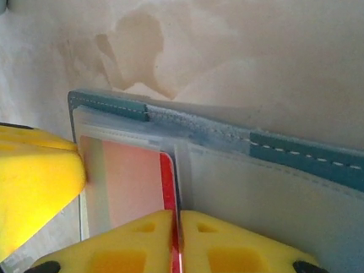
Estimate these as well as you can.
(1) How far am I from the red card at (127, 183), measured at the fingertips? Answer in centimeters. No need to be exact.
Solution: 3 cm
